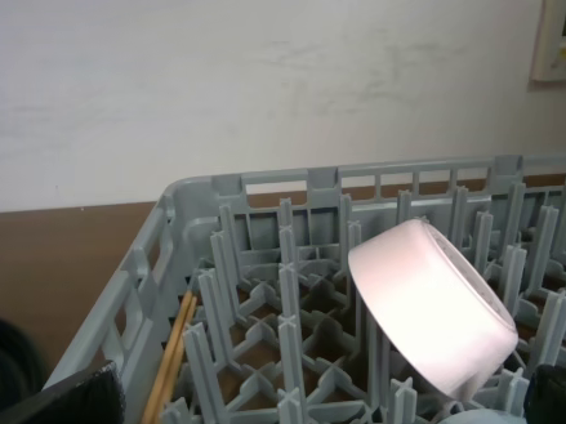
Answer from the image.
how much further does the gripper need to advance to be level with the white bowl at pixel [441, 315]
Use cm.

Roughly 11 centimetres.

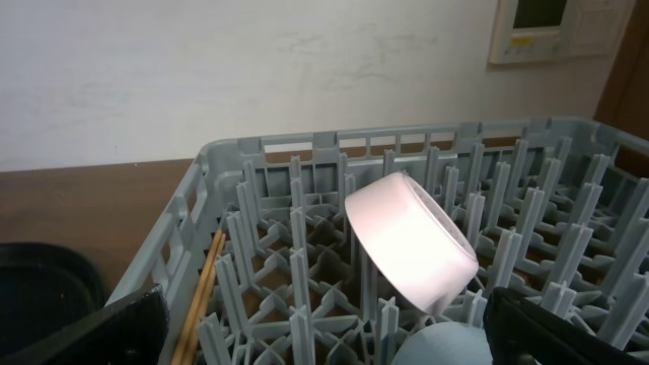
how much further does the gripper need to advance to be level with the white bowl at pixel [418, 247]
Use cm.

Roughly 11 centimetres.

